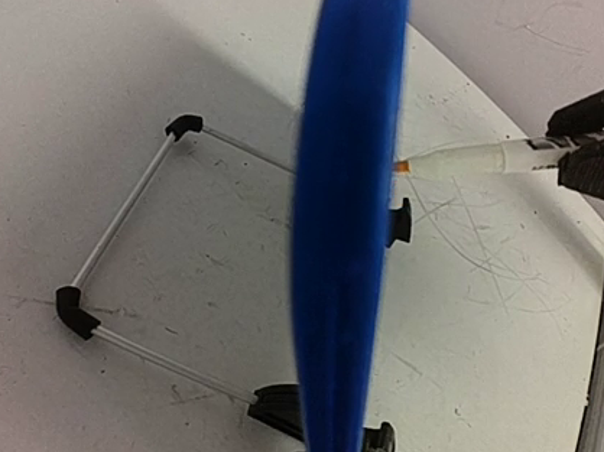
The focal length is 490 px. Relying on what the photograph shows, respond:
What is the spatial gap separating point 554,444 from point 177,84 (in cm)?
38.2

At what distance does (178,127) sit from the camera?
30.1cm

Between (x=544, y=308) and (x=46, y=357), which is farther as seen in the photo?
(x=544, y=308)

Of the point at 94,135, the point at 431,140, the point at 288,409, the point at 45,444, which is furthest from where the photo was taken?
the point at 431,140

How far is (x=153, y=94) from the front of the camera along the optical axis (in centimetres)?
32.0

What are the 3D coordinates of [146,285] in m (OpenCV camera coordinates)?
(-0.077, 0.029, 0.236)

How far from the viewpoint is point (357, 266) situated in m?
0.058

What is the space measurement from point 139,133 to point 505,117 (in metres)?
0.527

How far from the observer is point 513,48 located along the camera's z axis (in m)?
0.635

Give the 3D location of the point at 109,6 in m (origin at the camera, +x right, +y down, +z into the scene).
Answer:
(-0.159, -0.176, 0.353)

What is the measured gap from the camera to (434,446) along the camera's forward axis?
26.0cm

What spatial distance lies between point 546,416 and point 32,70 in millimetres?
437

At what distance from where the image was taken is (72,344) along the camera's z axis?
0.656ft

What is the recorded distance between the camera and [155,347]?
0.719 feet

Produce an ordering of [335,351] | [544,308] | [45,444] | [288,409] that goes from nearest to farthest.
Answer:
[335,351] → [45,444] → [288,409] → [544,308]

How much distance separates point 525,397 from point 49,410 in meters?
0.310

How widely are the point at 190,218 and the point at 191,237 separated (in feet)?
0.041

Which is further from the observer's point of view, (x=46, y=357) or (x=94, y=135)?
(x=94, y=135)

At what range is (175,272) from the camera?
249 millimetres

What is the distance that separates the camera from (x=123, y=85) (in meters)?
0.309

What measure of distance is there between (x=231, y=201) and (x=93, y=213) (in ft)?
0.283

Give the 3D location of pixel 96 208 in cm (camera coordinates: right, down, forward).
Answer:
(-10.9, -0.9, 24.6)

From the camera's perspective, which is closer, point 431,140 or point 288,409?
point 288,409
